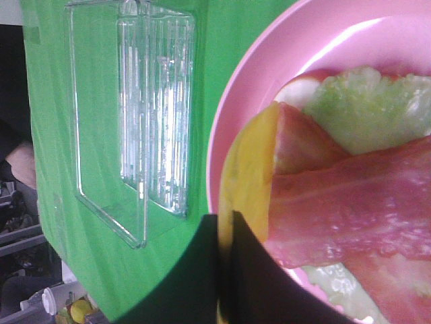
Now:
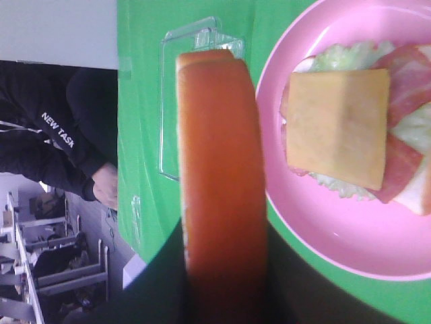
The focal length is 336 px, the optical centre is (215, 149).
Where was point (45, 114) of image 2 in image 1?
out of view
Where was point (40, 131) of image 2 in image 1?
out of view
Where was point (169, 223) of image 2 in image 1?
[99, 242]
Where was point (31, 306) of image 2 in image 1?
out of view
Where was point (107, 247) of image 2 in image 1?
hidden
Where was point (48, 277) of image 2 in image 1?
out of view
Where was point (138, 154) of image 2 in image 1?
[56, 146]
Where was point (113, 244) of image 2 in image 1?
hidden
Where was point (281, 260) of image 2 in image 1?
on the gripper
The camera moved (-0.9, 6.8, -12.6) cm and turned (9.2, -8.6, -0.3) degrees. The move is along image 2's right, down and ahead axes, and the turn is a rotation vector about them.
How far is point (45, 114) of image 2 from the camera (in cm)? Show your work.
In image 1: out of view, so can't triangulate
Depth by eye: about 88.1 cm
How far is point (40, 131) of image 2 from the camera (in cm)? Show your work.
In image 1: out of view, so can't triangulate
Depth by eye: about 106.4 cm
